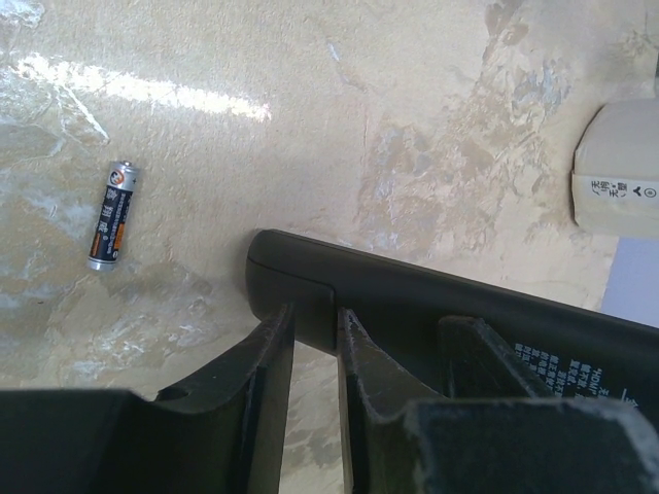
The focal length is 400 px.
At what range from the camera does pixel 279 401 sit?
0.12 metres

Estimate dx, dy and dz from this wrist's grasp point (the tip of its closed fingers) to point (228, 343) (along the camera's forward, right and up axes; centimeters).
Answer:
(5.5, -4.7, -2.3)

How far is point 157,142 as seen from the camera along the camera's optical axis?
16.3cm

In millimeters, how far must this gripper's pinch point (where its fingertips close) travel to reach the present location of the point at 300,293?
16

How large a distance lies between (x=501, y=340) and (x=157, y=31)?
0.17 meters

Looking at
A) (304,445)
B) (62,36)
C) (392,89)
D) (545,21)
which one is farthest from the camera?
(545,21)

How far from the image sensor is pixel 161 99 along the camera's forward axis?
0.524 ft

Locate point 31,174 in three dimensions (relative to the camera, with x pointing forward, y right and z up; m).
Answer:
(0.142, -0.109, 0.027)

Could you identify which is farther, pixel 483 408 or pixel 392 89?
pixel 392 89

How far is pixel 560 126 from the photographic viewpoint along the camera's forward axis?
13.07 inches

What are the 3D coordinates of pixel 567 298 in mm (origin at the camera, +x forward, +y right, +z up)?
(422, 246, -52)

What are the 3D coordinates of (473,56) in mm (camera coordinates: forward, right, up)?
(254, 87, 124)

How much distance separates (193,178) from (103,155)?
0.114 feet

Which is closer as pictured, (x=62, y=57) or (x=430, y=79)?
(x=62, y=57)

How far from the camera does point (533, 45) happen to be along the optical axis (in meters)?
0.29

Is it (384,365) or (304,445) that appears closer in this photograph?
(384,365)

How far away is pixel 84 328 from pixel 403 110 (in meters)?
0.19

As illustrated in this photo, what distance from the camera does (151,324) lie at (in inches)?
7.06

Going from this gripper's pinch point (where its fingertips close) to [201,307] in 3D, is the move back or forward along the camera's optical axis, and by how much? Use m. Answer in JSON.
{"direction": "forward", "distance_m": 0.043}

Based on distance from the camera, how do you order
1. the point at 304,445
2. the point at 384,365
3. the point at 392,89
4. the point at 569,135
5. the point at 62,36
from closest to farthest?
the point at 384,365, the point at 62,36, the point at 392,89, the point at 304,445, the point at 569,135

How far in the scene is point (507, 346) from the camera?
0.11 m

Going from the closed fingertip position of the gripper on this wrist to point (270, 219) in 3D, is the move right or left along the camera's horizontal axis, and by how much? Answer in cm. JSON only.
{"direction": "left", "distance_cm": 2.5}

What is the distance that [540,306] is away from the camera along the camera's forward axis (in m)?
0.12

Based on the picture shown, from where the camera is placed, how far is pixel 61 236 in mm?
152

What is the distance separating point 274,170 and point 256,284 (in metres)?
0.06

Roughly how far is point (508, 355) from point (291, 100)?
147 mm

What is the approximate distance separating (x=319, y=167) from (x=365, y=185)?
0.107ft
